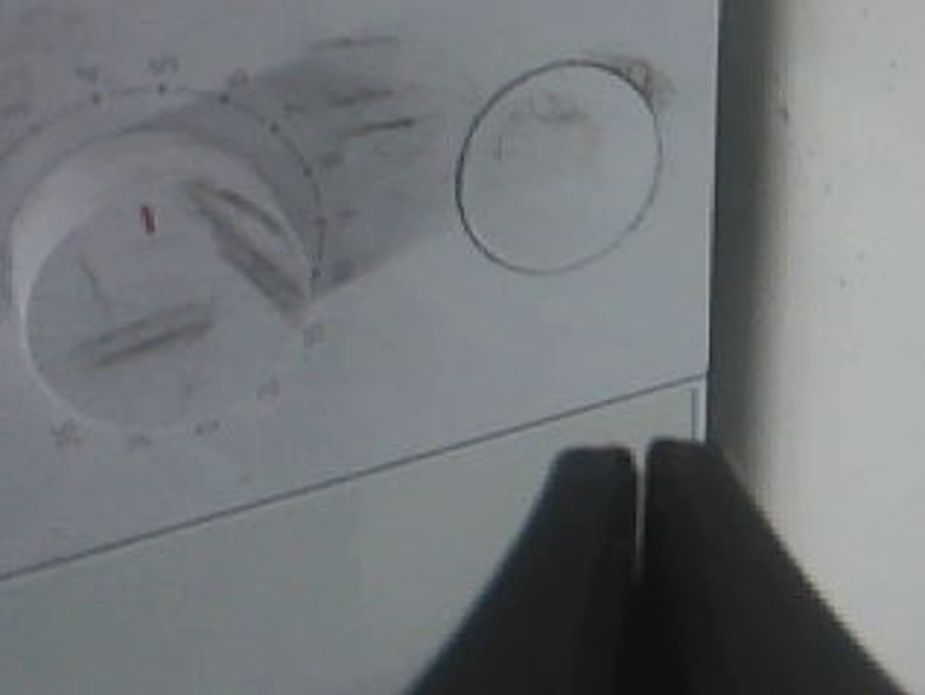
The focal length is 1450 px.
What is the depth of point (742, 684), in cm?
8.1
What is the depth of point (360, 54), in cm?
21.2
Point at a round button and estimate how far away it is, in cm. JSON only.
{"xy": [561, 159], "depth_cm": 23.4}
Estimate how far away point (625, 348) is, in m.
0.25
